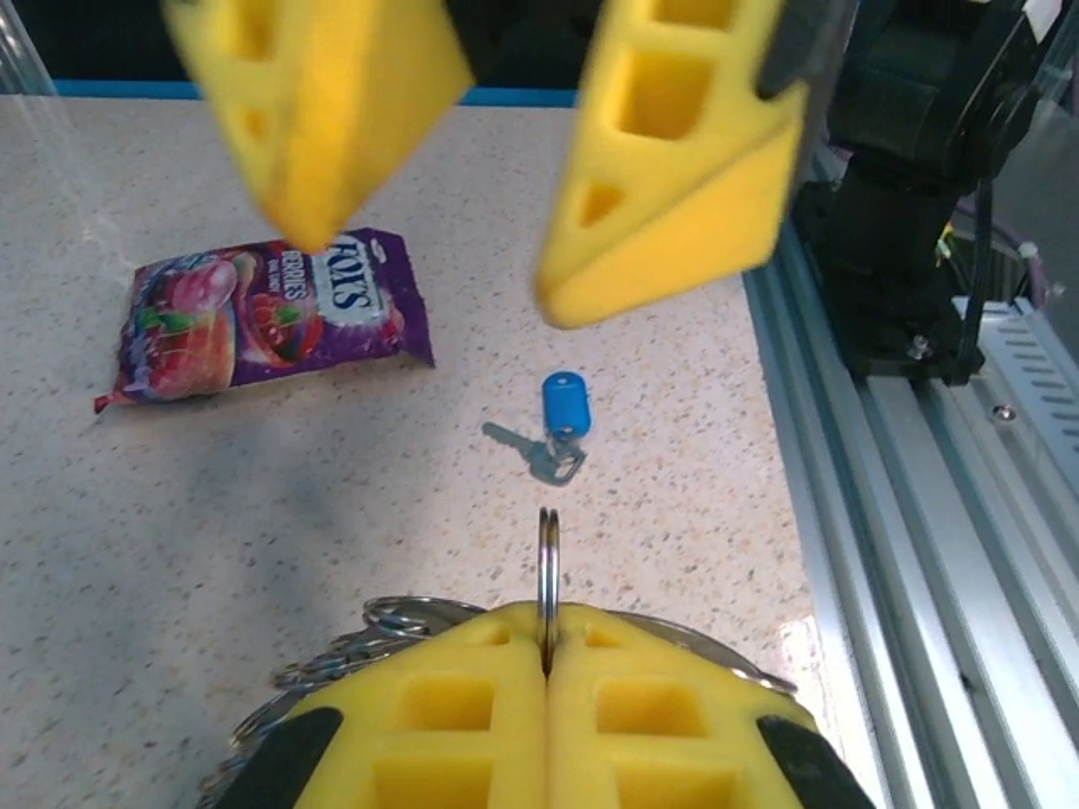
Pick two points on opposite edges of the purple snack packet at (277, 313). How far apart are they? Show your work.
True size: about 15.6 cm
Edge pixels: (122, 335), (419, 294)
Size in the image = sqrt((419 - 122)^2 + (335 - 294)^2) = 300 px
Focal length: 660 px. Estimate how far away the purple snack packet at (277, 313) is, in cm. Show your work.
Distance = focal length * true size / size in the image = 660 * 15.6 / 300 = 34.3 cm
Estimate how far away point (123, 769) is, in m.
0.216
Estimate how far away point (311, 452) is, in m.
0.312
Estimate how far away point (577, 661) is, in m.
0.074
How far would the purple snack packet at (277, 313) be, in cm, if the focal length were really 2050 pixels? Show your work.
Distance = focal length * true size / size in the image = 2050 * 15.6 / 300 = 106.6 cm
